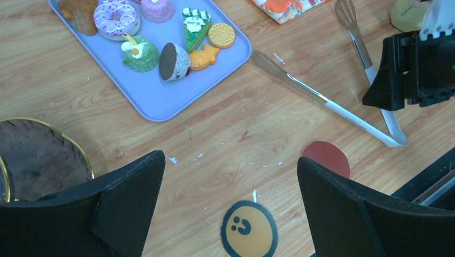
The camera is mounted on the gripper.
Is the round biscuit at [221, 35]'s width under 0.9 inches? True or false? false
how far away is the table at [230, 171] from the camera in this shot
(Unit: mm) I'd estimate 356 millimeters.
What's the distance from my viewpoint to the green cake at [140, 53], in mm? Depth: 350 millimeters.
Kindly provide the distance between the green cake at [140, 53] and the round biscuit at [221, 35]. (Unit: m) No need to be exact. About 0.14 meters, straight-line.
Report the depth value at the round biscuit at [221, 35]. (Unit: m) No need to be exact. It's 0.40 meters away.
